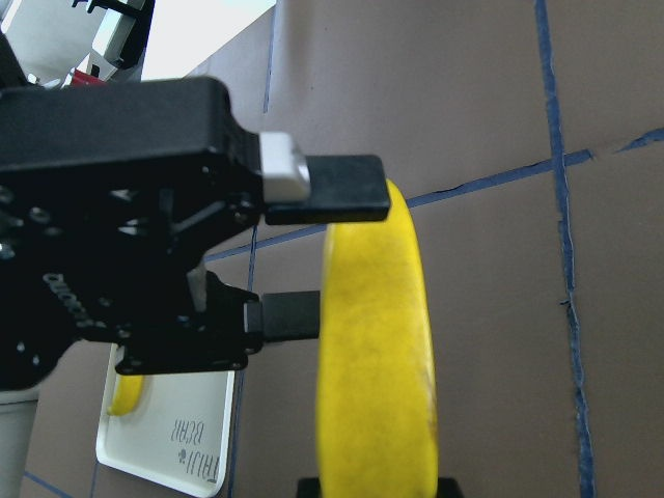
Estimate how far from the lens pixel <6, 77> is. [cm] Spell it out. fourteen centimetres
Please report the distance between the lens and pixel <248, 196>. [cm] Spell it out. fourteen centimetres
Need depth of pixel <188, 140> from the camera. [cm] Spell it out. twelve centimetres
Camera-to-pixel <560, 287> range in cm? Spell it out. thirty-six centimetres
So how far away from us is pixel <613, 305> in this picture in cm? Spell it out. thirty-three centimetres
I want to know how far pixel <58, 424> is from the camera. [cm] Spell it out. one hundred centimetres
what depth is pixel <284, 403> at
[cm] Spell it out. fifty-four centimetres
